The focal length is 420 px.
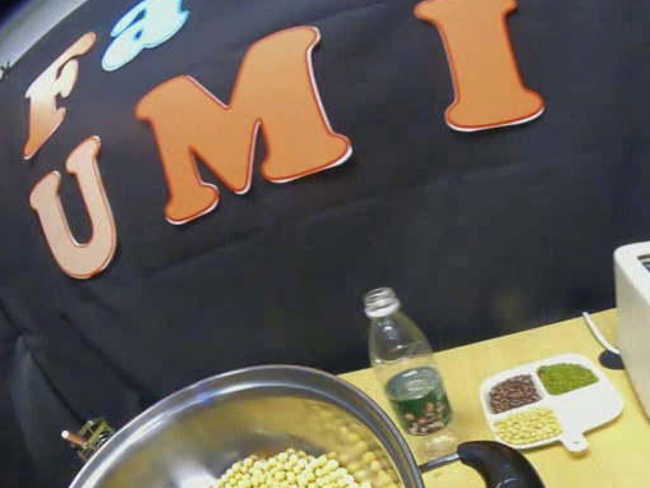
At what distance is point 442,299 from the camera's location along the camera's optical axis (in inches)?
25.27

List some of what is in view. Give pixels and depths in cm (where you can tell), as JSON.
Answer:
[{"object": "pot", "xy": [213, 440], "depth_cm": 23.8}, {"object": "water bottle", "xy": [405, 376]}]

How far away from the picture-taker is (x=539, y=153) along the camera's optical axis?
553 millimetres

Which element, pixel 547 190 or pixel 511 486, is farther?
pixel 547 190

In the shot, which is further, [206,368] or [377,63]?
[206,368]

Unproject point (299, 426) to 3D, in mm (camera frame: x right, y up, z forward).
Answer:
(-21, -115, 213)

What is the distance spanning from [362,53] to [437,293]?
1.516 feet

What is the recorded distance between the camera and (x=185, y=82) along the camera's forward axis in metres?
0.628

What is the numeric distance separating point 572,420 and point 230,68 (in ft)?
2.428

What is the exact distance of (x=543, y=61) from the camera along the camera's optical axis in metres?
0.513

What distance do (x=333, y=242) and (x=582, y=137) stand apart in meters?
0.438

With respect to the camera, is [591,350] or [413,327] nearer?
[413,327]

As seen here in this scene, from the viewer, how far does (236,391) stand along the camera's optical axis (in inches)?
9.06

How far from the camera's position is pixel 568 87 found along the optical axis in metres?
0.512

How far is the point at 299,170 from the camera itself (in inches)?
25.13

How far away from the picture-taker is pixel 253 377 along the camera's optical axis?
227 millimetres

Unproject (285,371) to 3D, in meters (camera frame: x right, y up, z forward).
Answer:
(-0.024, -0.076, 0.214)

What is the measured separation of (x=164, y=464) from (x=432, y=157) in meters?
0.553
